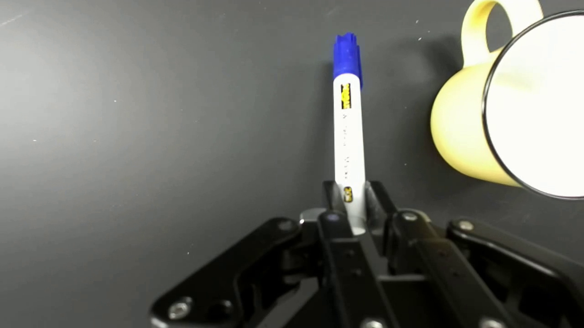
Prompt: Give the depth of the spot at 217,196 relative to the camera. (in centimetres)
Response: ~26.1 centimetres

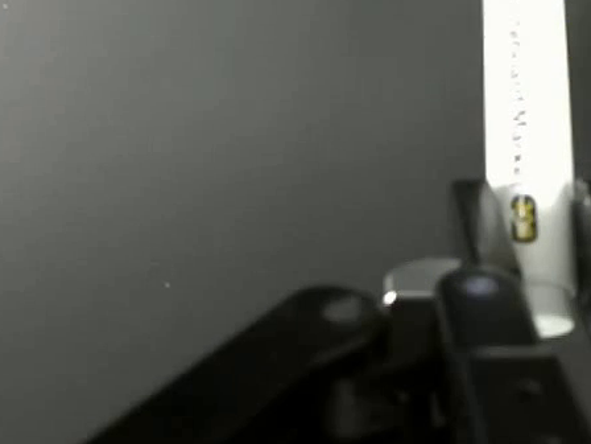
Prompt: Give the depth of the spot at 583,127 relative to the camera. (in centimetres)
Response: ~38.7 centimetres

